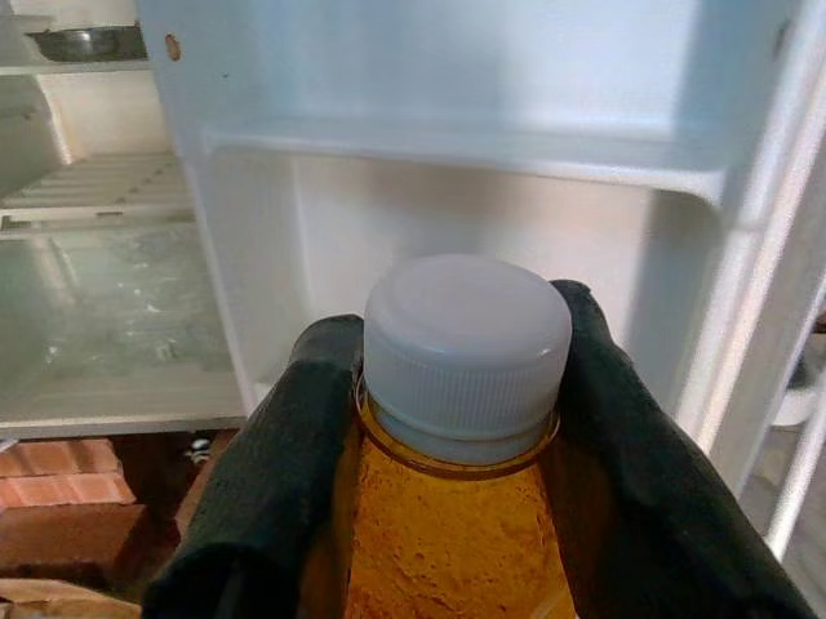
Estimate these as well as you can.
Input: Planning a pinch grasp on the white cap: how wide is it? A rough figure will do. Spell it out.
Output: One inch.
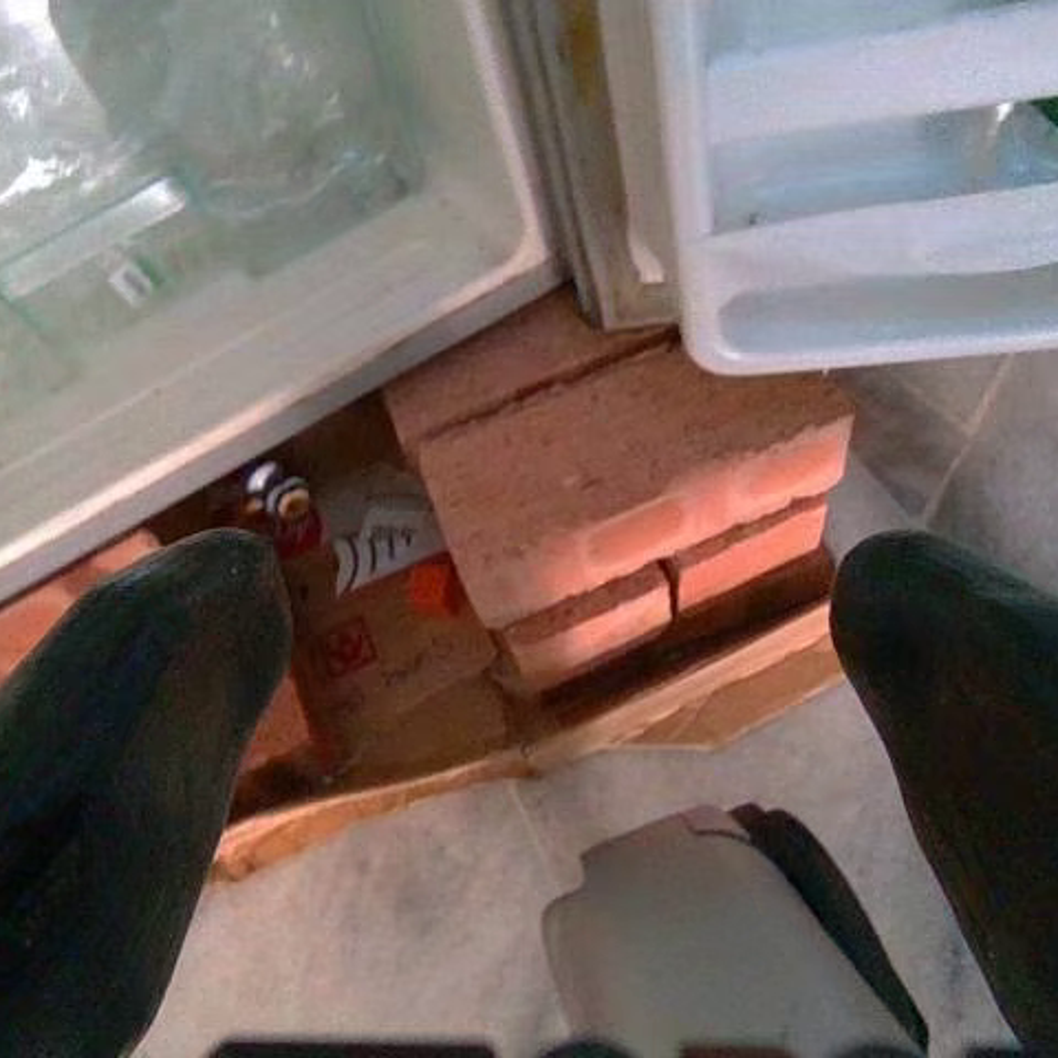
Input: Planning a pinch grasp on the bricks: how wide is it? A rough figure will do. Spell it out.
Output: Four inches.
